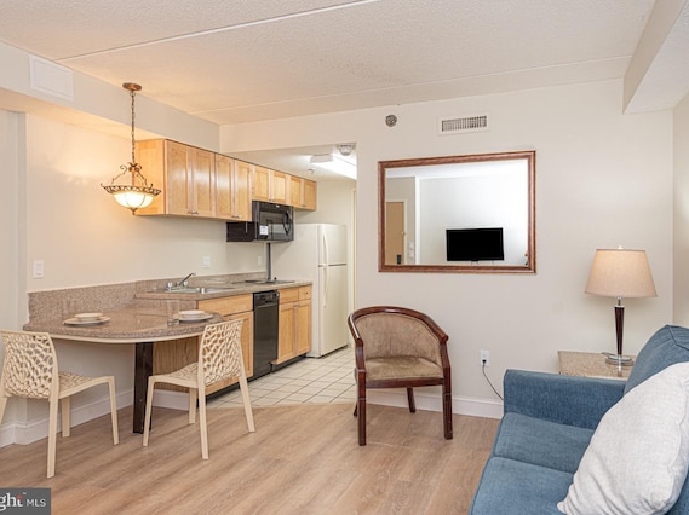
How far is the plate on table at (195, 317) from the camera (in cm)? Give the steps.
Edge pixels: (173, 317), (212, 315)
True size ≈ 26.1 cm
Apparent size = √((212 - 173)² + (317 - 315)²) = 39 px
Focal length ≈ 490 px
Distance from the camera = focal length · true size / apparent size = 490 · 26.1 / 39 = 327.9 cm
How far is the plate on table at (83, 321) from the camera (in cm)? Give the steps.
Edge pixels: (63, 322), (109, 320)
True size ≈ 29.4 cm
Apparent size = √((109 - 63)² + (322 - 320)²) = 46 px
Distance from the camera = focal length · true size / apparent size = 490 · 29.4 / 46 = 313.2 cm
